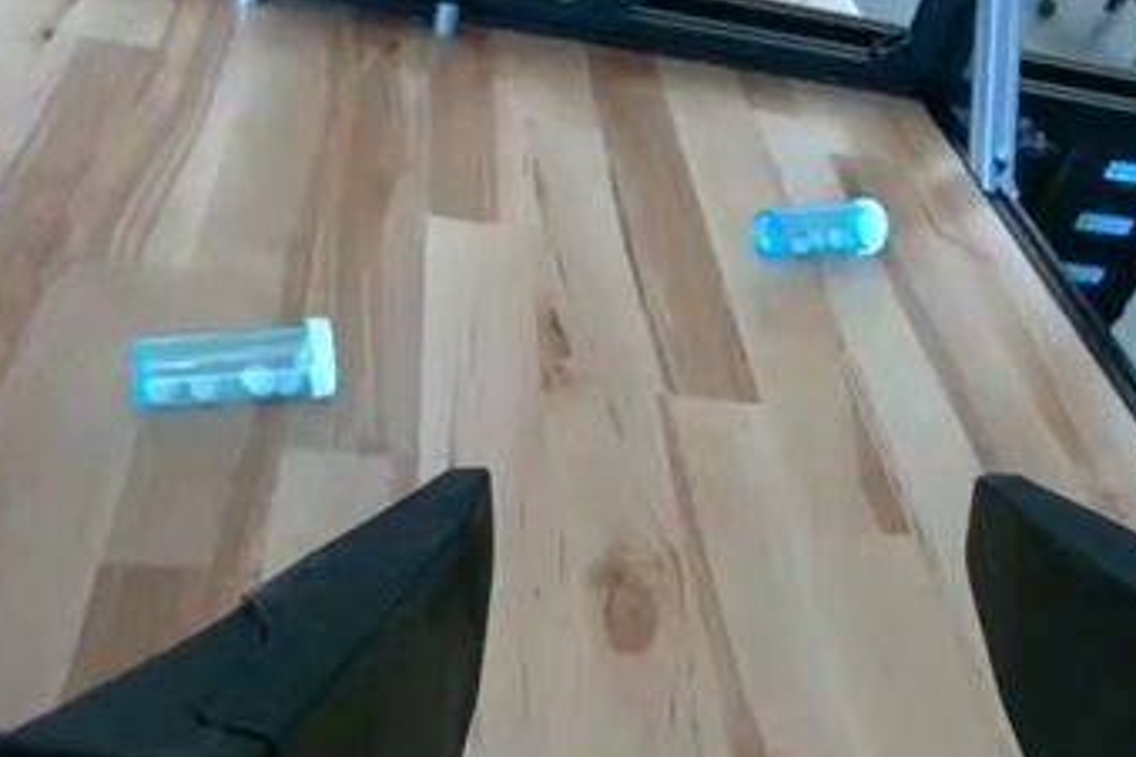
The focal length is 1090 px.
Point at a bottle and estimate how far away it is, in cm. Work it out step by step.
Pixel: (256, 363)
Edge pixels: (133, 370), (334, 355)
Size in the image = √((334 − 133)² + (370 − 355)²) = 202 px
True size ≈ 6.2 cm
Distance = focal length × true size ÷ size in the image = 1090 × 6.2 ÷ 202 = 33.5 cm
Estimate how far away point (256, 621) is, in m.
0.072
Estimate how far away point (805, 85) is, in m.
0.682
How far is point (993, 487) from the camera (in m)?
0.104
